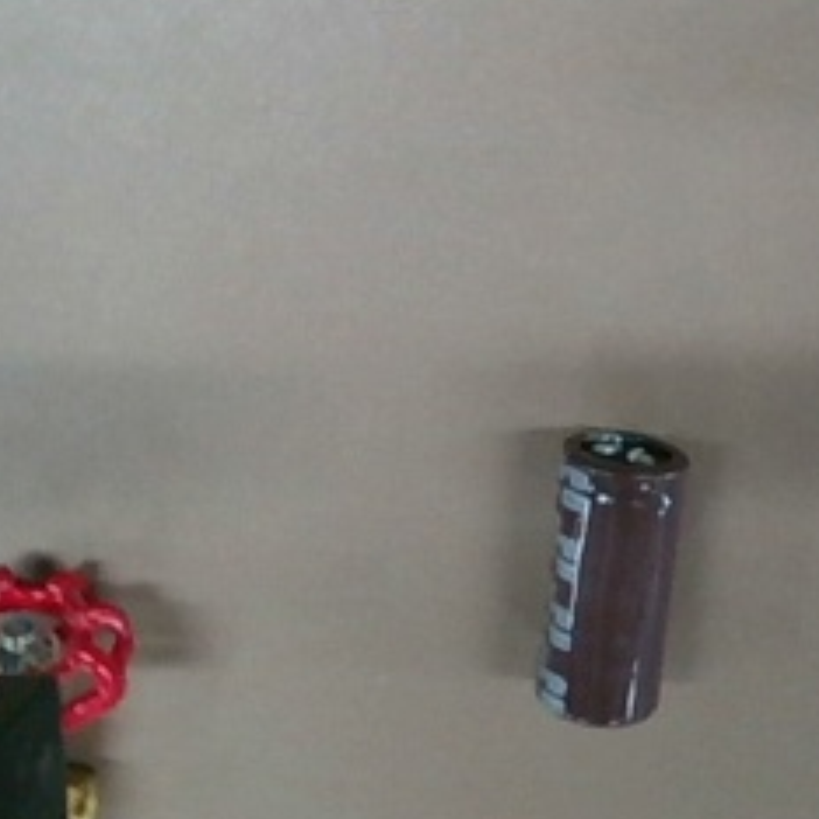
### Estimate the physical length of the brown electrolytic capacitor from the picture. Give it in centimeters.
About 6.5 cm.

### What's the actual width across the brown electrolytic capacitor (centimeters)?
About 2.6 cm.

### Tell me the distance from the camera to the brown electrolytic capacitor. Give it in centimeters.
About 30.1 cm.

